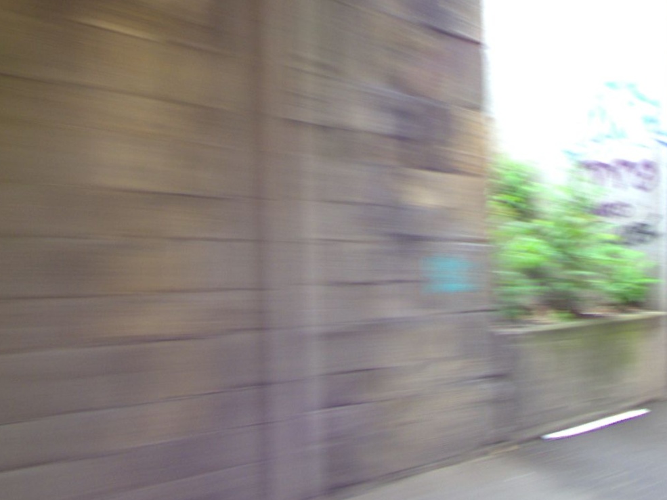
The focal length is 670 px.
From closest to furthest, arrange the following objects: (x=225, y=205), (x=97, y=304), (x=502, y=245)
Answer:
(x=97, y=304), (x=225, y=205), (x=502, y=245)

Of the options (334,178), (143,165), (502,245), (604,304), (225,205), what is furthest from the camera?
(604,304)

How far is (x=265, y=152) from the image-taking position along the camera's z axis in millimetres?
3376

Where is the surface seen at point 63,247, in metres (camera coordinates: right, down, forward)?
(-1.09, -0.01, 2.73)

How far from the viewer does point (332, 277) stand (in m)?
3.61

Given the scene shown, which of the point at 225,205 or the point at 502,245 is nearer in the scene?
the point at 225,205

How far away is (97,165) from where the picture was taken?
9.30 ft

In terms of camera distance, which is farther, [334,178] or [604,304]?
[604,304]

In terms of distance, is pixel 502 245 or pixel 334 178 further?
pixel 502 245

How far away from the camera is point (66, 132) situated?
2.76 meters

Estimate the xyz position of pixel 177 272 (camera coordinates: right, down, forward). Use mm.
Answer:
(-702, 97, 3040)

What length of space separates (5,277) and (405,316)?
2.16 meters

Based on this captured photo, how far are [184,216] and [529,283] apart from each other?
299cm

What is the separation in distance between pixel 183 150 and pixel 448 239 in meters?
1.88

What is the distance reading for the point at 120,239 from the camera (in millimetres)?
2870

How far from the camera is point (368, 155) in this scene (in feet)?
12.5

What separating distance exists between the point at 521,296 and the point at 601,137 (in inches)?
105

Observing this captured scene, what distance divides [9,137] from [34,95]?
20 centimetres

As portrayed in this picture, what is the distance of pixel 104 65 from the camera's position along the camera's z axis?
2.88 m

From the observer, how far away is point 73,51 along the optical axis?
2.76 m

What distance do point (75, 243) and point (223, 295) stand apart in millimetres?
717

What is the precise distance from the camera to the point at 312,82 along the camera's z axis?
3601 mm

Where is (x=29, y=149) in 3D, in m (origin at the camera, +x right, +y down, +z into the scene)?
(-1.20, -0.38, 2.67)
